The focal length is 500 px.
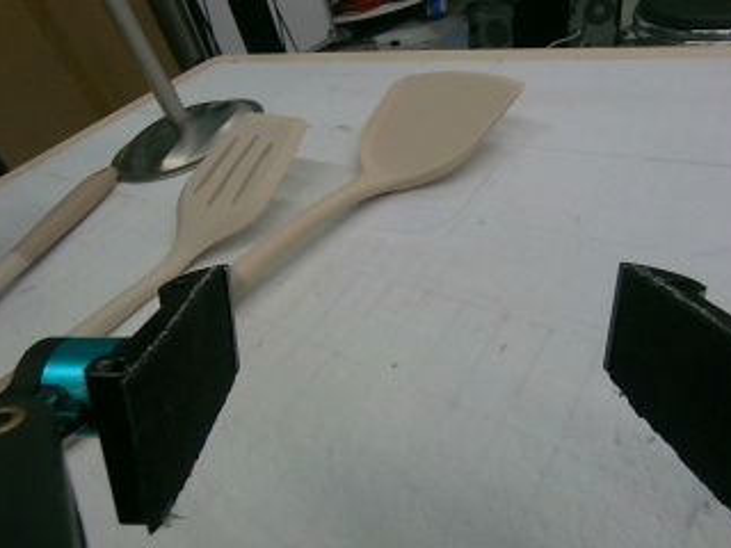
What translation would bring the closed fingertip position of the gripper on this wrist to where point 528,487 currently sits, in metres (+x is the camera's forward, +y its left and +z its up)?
(0.041, -0.041, -0.060)

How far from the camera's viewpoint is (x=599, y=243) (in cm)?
22.3

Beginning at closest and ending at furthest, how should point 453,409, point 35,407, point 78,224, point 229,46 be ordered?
point 35,407, point 453,409, point 78,224, point 229,46

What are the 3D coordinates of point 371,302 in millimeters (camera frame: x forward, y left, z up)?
(234, -3, -13)

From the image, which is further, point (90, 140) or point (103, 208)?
point (90, 140)

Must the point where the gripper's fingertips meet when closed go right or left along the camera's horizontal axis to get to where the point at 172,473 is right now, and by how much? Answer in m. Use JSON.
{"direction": "left", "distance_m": 0.038}

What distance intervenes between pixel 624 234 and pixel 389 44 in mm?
2567

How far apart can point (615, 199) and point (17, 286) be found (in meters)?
0.374

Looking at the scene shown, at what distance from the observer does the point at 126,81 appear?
185.3cm

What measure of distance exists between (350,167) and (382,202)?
0.182ft

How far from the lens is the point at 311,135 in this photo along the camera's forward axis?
1.290ft

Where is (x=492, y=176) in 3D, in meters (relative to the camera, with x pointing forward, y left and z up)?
(0.286, -0.073, 0.056)

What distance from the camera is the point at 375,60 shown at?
492 millimetres

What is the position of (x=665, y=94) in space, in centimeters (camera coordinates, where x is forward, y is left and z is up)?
(30.3, -18.6, 11.1)

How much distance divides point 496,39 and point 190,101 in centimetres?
129.0

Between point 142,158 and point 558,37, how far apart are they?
1565 mm

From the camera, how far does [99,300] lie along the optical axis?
0.975ft

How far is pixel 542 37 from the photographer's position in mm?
1566

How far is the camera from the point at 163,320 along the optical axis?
0.077 metres

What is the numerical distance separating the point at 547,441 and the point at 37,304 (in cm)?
30.8

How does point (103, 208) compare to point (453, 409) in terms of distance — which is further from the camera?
point (103, 208)

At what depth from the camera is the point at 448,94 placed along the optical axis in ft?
1.067

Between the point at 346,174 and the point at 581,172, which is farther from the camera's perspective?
the point at 346,174

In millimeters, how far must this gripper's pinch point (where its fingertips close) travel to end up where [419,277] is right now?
127

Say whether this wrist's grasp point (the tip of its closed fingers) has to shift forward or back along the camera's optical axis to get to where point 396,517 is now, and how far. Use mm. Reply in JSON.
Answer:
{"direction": "forward", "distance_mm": 46}

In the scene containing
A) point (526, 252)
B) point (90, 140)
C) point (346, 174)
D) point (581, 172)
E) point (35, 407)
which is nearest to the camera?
point (35, 407)

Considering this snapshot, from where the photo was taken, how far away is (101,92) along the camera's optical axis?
5.904 ft
